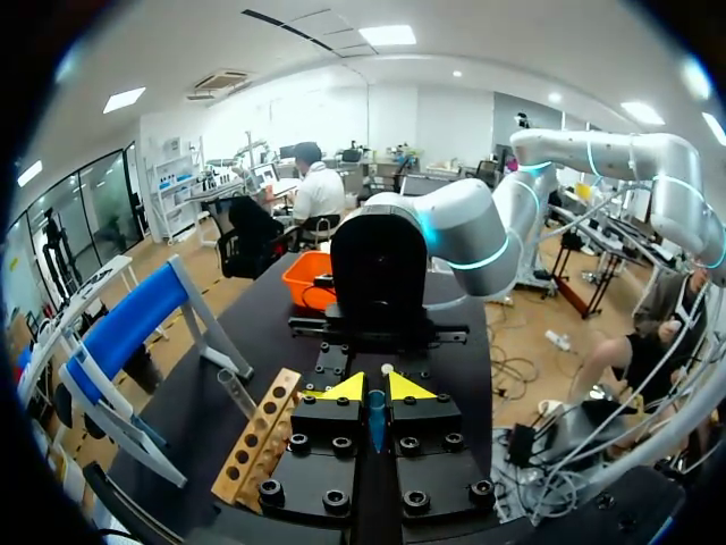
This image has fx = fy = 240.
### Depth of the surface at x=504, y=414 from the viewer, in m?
1.02

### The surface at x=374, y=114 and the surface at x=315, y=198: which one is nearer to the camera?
surface at x=315, y=198

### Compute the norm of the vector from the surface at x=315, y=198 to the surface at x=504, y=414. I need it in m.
1.88

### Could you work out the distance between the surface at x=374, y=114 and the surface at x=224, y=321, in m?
5.15

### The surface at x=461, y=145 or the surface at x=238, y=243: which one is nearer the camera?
surface at x=238, y=243

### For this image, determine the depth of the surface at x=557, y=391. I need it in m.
1.08

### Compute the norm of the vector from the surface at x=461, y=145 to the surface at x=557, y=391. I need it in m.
4.70

